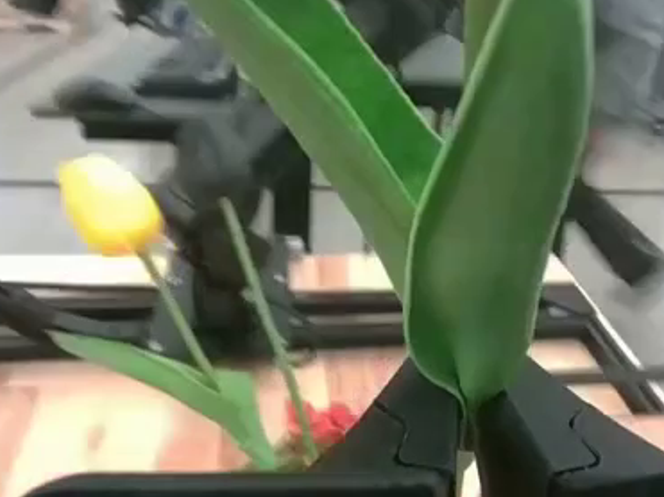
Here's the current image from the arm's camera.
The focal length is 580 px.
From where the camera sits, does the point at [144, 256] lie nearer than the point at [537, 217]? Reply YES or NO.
NO.
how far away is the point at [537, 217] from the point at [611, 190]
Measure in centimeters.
340.4
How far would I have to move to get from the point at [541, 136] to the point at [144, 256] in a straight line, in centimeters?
23.9
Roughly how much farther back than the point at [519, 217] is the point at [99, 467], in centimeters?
36.4
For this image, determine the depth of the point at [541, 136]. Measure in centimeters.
7.2
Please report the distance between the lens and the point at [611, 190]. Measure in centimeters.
309.6
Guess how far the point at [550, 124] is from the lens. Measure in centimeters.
7.1
